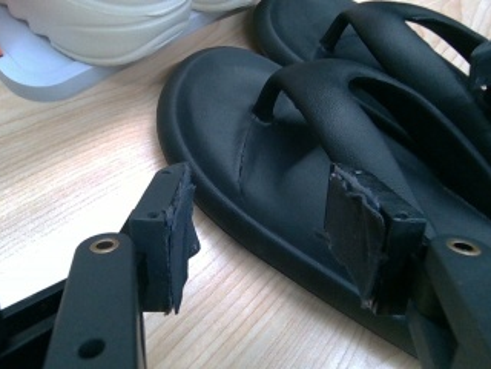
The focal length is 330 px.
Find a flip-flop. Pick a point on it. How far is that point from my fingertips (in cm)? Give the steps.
Where the fingertips would meet: at (256, 190), depth ≈ 11.2 cm
Flip-flop: at (260, 148), depth ≈ 18.5 cm
Forward = object depth - fingertip depth = 18.5 - 11.2 = 7.3 cm
Right of the fingertips ≈ 0.8 cm
Down from the fingertips ≈ -2.2 cm
Distance = sqrt(forward^2 + right^2 + down^2) = sqrt(7.3^2 + 0.8^2 + (-2.2)^2) = 7.7 cm
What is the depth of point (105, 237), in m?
0.074
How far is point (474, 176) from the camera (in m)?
0.183
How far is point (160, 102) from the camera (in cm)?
18.1
